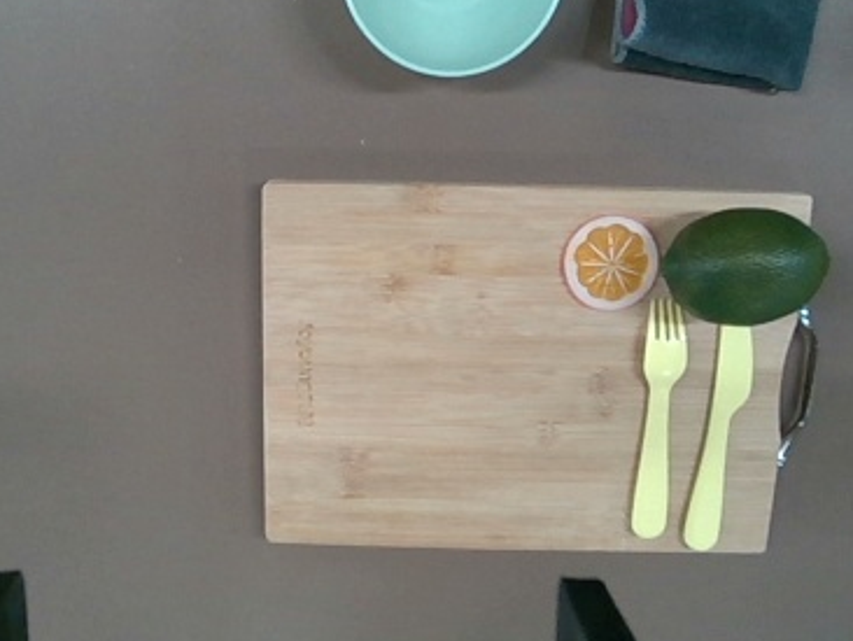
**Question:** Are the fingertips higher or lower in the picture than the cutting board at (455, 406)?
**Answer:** In the picture, the fingertips appear lower than the cutting board at (455, 406).

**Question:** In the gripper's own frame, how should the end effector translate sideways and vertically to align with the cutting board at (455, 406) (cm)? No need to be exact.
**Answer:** Go 7 centimetres right and 7 centimetres down.

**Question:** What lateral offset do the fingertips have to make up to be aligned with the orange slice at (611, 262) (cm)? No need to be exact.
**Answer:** I'd say 17 centimetres right.

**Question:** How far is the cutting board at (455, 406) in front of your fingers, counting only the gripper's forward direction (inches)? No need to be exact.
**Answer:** Close to 16 inches.

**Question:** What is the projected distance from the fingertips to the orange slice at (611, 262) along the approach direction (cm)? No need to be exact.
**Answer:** Roughly 38 centimetres ahead of the tips.

